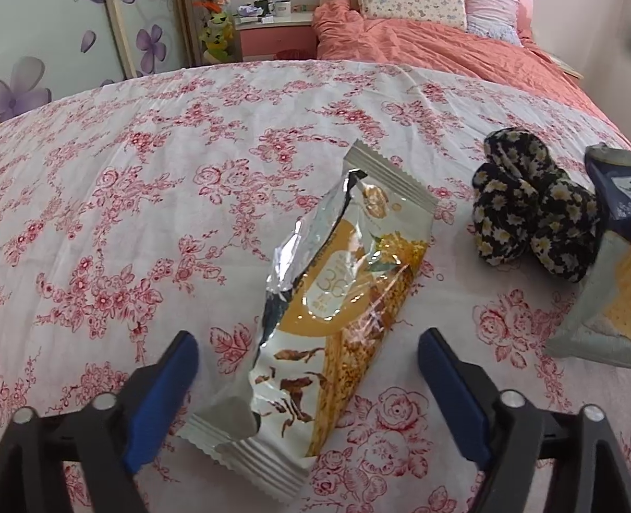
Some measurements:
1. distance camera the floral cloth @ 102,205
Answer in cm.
Around 16.2 cm.
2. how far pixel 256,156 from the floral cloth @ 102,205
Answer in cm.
Around 10.0 cm.
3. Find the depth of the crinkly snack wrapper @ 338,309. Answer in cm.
Around 10.6 cm.
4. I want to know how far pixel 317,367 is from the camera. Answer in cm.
Around 9.4 cm.
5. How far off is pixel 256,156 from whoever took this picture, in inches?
Around 7.3 in.
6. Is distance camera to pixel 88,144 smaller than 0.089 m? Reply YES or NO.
NO.
